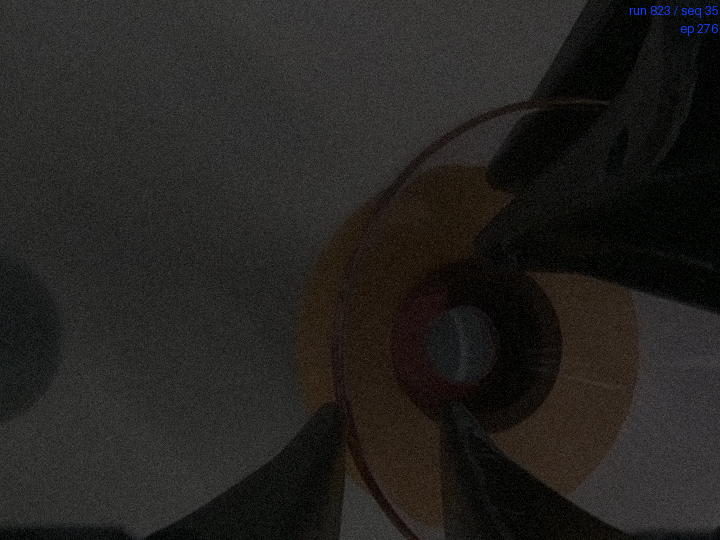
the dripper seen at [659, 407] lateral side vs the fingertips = right
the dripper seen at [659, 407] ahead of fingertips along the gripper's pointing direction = 36 mm
